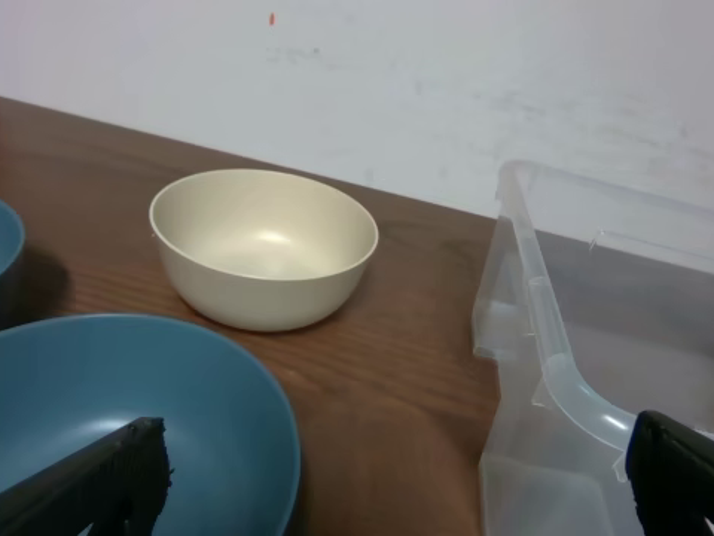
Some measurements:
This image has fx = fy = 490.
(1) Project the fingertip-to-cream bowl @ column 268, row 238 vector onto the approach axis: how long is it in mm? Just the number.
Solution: 334
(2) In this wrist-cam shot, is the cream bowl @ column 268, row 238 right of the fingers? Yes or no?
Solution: no
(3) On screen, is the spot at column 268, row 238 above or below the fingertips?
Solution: above
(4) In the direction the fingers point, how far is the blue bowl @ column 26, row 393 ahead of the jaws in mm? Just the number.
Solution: 117
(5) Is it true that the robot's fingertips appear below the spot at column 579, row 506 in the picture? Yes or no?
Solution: no
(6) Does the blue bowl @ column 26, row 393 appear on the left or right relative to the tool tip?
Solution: left
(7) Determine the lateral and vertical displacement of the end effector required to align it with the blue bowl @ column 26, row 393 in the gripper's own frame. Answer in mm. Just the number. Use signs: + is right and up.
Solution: [-182, -90]
